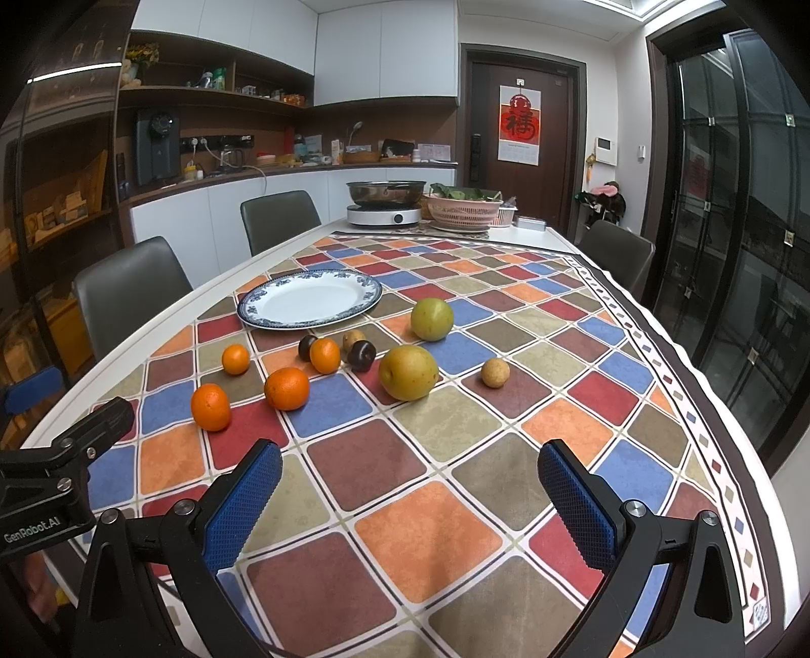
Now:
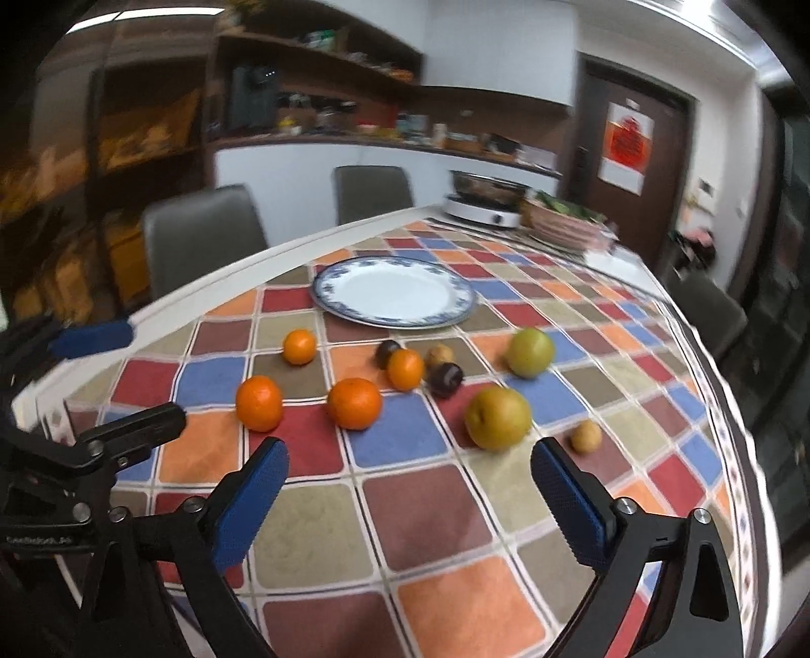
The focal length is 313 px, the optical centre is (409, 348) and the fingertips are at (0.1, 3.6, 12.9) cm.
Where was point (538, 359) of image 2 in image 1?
[439, 322]
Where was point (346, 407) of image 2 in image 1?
[279, 391]
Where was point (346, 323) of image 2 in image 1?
[271, 333]
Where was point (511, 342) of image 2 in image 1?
[412, 314]
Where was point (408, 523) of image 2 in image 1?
[351, 472]
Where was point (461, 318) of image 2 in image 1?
[369, 307]
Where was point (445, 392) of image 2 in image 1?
[361, 366]
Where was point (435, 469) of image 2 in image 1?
[365, 426]
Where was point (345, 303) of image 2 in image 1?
[268, 318]
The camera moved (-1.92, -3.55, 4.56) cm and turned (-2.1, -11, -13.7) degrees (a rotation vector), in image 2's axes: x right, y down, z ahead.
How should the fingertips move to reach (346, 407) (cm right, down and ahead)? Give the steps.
Same point in image 1: (279, 391)
Lens distortion: small
Without the rotation = (279, 391) rotated by (2.1, 11, 13.7) degrees = (340, 354)
Shift in y = 354 − 407 = -53 px
Pixels from centre = 354 − 348 = 6 px
Depth = (focal length × move down − pixels from centre × move ahead) / shift = (313 × (-3.55) − 6 × 4.56) / (-53) = (-1111.15 − 27.36) / (-53) = -1138.51 / (-53) = 21.5 cm
Right of the camera ≈ -4.5 cm
Down from the camera ≈ 4.1 cm
From the fingertips = (right, down, depth) − fingertips = (-4.5, 4.1, 21.5) − (0.1, 3.6, 12.9) = (-4.6, 0.5, 8.6) cm
Between the fingers? no
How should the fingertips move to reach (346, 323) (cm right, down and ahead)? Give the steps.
Same point in image 1: (271, 333)
Lens distortion: too large to triangulate
Depth ≈ 34.6 cm
Right of the camera = (x − centre x) × depth / focal length = (346 − 409) × 34.6 / 313 = -7.0 cm
Down from the camera = (y − centre y) × depth / focal length = (323 − 348) × 34.6 / 313 = -2.8 cm
From the fingertips = (right, down, depth) − fingertips = (-7.0, -2.8, 34.6) − (0.1, 3.6, 12.9) = (-7.1, -6.4, 21.7) cm
Between the fingers? no
